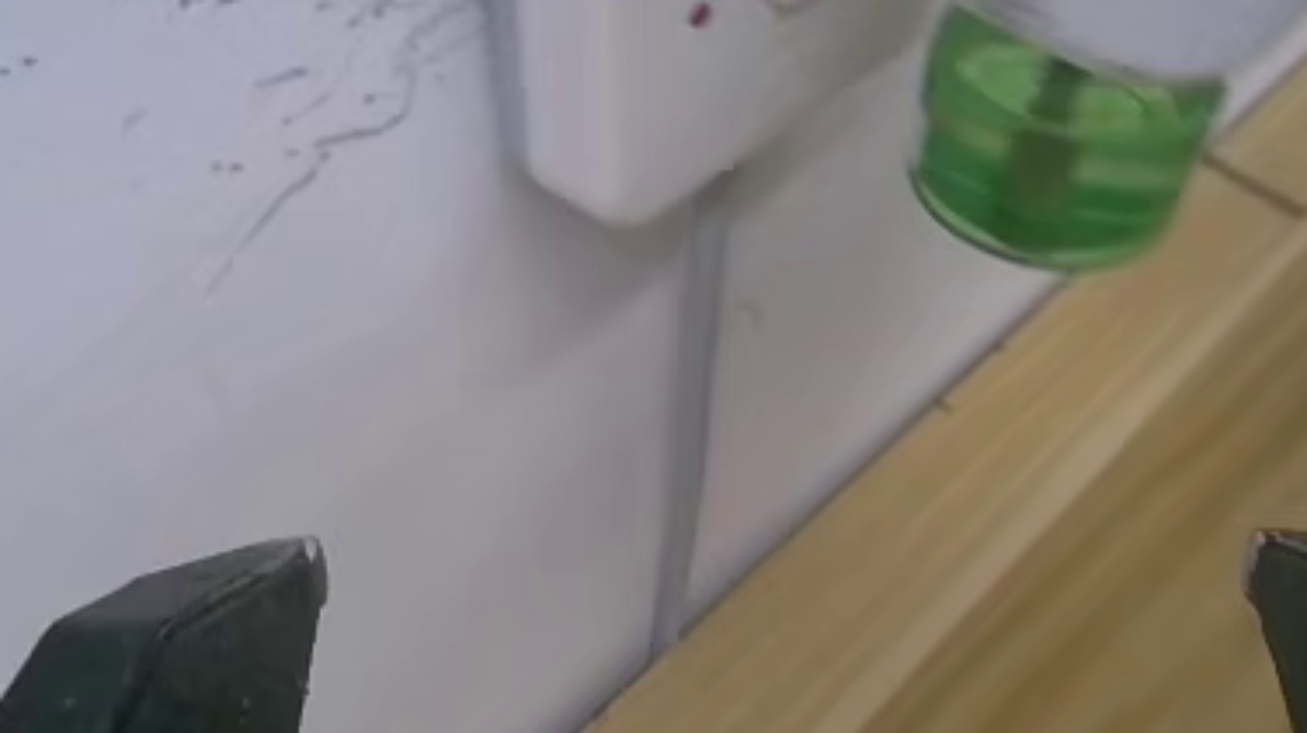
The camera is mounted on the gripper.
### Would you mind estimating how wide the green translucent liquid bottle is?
Something like 3.8 centimeters.

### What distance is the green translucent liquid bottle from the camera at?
The depth is 18.7 centimeters.

